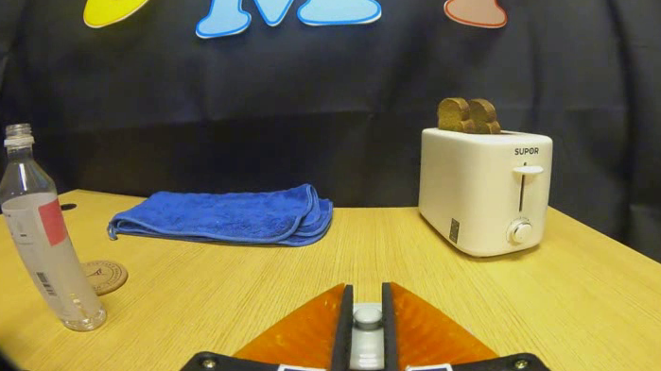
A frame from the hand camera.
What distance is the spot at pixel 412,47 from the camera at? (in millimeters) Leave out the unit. 468
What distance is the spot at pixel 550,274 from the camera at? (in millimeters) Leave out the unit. 254
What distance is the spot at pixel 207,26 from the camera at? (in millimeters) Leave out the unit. 464
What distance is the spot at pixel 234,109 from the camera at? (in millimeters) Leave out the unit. 513
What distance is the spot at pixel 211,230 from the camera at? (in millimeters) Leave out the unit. 415
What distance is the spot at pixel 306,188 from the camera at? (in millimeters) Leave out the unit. 537
